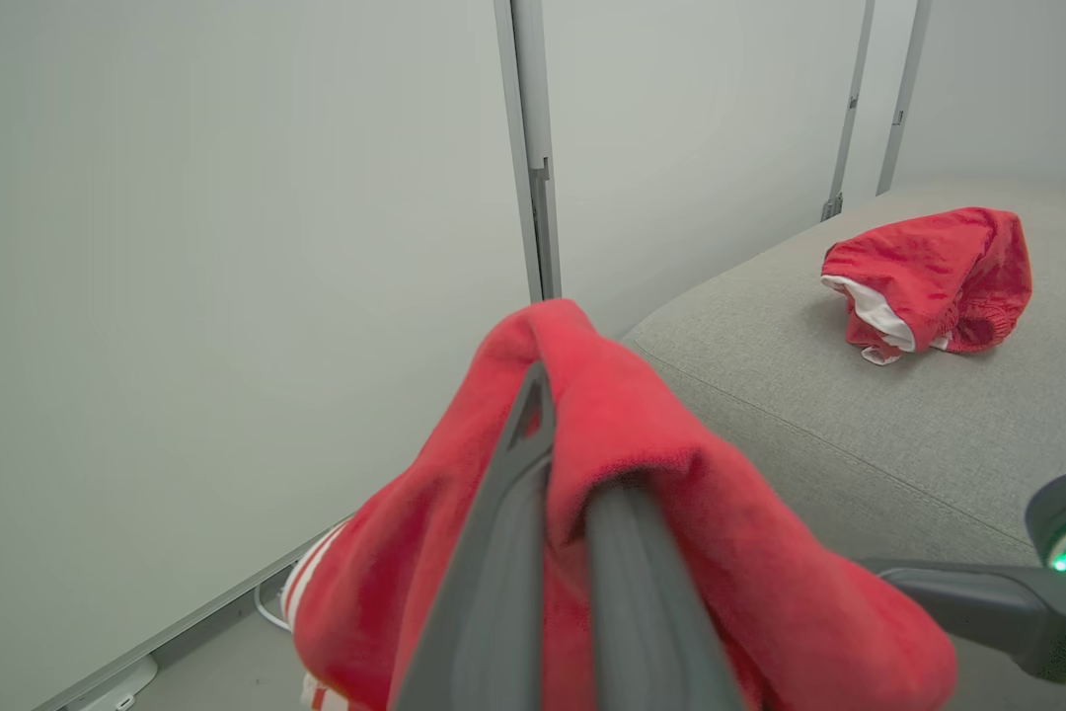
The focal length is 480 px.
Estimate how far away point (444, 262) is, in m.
0.68
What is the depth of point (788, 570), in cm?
7.6
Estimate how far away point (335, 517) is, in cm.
69.0
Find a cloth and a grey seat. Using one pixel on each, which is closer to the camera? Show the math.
Cloth: at (933, 275), depth: about 42.3 cm
Grey seat: at (906, 450), depth: about 37.8 cm
Compare the depths: 37.8 < 42.3
Answer: grey seat
